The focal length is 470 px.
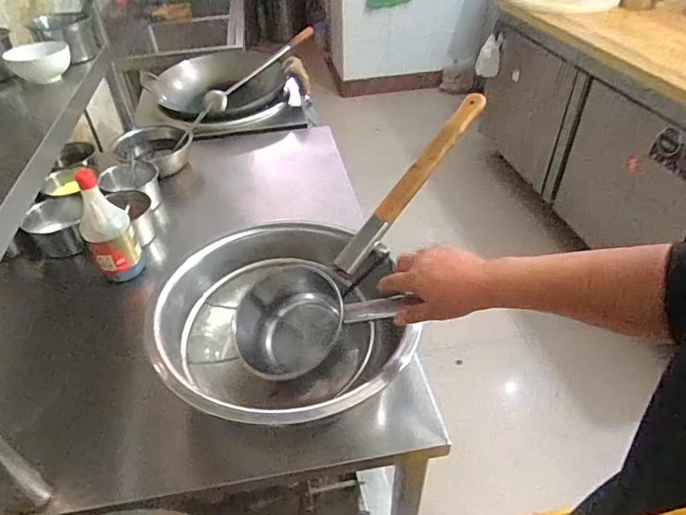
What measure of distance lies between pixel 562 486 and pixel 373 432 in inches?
27.52

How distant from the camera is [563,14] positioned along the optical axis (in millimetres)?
1869

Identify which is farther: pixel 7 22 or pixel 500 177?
pixel 500 177

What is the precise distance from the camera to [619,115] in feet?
4.787

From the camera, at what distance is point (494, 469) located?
1.120 metres

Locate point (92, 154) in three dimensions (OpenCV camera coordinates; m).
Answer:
(-0.599, -0.246, 1.090)

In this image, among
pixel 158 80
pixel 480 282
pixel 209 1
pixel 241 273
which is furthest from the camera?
pixel 209 1

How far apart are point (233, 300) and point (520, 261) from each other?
0.446m

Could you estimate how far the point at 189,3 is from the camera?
7.149 feet

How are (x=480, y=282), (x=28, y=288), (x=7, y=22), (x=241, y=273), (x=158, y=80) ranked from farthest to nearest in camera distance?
(x=158, y=80) → (x=7, y=22) → (x=28, y=288) → (x=241, y=273) → (x=480, y=282)

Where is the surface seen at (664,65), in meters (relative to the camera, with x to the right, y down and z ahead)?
(0.971, -0.582, 1.471)

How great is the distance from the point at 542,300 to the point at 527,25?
1.796 m

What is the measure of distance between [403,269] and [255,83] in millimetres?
1074

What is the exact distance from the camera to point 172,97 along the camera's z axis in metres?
1.410

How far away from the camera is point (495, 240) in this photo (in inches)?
83.56

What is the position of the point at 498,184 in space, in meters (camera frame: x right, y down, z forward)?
(0.716, -0.338, 2.212)

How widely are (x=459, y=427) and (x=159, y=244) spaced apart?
83.0 cm

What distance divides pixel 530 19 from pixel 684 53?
61.4 cm

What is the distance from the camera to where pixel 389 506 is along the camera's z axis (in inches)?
39.92

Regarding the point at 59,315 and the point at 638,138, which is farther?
the point at 638,138

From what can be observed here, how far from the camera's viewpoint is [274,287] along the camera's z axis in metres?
0.704

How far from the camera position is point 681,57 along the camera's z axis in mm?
1481

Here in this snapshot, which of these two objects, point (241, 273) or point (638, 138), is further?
point (638, 138)
